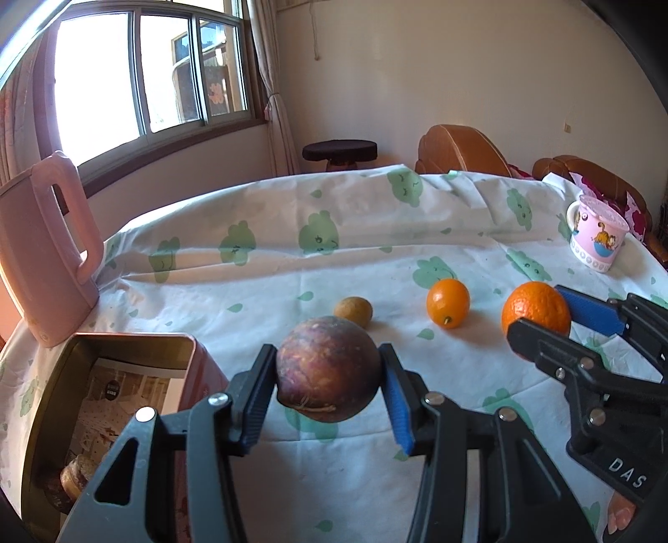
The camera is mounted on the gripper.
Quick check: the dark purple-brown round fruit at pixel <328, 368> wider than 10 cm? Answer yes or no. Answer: No.
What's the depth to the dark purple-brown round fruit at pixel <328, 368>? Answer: 9.0 cm.
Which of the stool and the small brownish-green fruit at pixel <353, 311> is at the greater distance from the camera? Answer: The stool.
